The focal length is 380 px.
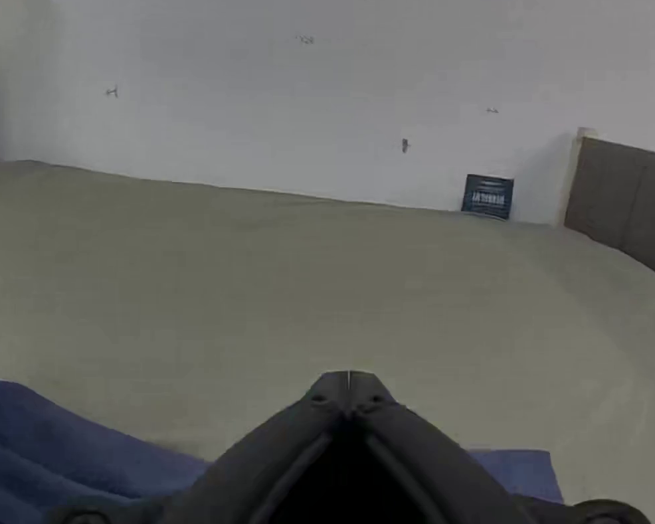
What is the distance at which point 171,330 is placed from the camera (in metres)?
0.427

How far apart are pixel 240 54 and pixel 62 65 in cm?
67.3

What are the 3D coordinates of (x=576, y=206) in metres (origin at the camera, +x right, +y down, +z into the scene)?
(0.778, -0.152, 1.006)

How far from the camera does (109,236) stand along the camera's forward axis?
64.1cm

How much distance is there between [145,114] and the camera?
1.061 m

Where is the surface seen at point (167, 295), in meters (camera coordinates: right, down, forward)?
(-0.220, 0.050, 0.494)

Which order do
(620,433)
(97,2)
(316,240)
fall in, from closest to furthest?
(620,433)
(316,240)
(97,2)

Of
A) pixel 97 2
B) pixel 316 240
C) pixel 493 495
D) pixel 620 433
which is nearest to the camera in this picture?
pixel 493 495

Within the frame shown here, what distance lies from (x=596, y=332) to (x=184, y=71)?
4.009 ft

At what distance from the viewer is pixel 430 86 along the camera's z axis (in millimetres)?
1020

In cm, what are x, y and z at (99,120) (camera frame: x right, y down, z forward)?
(-77.9, -44.6, 106.6)

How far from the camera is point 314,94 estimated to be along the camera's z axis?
1038mm

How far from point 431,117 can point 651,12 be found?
1049 millimetres

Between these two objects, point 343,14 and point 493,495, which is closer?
point 493,495

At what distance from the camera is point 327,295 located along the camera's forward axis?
55.3cm

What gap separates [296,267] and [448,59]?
2.687 ft

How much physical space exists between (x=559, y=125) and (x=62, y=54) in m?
1.740

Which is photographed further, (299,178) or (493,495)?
(299,178)

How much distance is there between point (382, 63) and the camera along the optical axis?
3.269 feet

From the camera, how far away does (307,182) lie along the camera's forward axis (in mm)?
1147

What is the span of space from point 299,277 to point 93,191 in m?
0.696

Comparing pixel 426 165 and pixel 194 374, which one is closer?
pixel 194 374

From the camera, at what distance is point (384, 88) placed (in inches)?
40.46
